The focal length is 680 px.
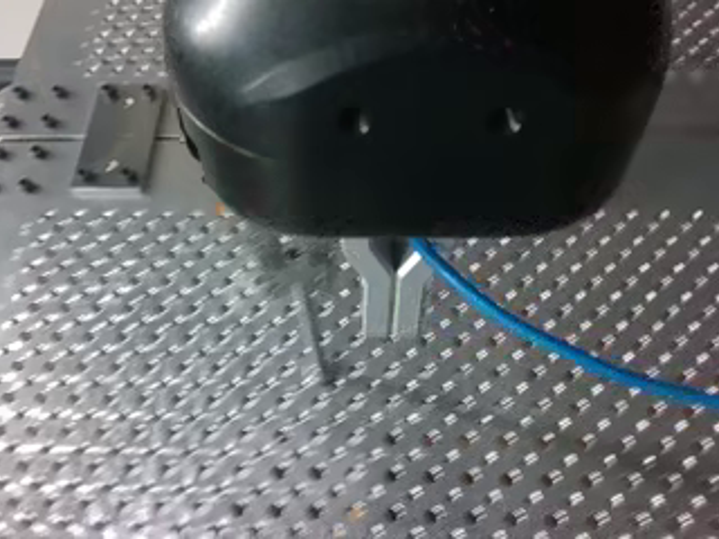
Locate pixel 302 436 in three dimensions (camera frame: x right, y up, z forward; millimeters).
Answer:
(-31, -92, 370)

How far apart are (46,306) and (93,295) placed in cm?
2.9

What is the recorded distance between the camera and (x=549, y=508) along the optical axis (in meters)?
0.34

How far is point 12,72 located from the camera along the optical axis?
1.886ft

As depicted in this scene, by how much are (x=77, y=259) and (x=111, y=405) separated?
10.9 centimetres

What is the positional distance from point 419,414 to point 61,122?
0.34 meters

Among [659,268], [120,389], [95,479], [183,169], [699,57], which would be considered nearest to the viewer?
[95,479]

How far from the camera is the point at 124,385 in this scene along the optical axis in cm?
39.1

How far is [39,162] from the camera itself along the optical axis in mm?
484

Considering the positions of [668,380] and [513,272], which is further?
[513,272]

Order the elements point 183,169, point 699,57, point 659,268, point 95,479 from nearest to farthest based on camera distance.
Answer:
1. point 95,479
2. point 659,268
3. point 183,169
4. point 699,57

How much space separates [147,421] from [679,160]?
1.227 feet

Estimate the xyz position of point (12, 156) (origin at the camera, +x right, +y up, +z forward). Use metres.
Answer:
(-0.249, 0.081, 0.488)

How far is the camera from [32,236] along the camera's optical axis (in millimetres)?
450

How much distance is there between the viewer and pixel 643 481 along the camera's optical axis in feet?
1.15

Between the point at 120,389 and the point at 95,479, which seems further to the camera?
the point at 120,389

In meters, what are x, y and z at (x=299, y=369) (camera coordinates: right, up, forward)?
(-0.034, -0.058, 0.391)

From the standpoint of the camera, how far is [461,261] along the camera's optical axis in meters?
0.42

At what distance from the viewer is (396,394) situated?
379 millimetres

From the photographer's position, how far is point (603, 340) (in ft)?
1.29

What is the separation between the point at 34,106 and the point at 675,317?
1.528 ft

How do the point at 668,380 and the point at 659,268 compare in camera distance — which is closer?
the point at 668,380

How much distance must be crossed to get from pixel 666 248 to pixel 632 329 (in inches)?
2.48
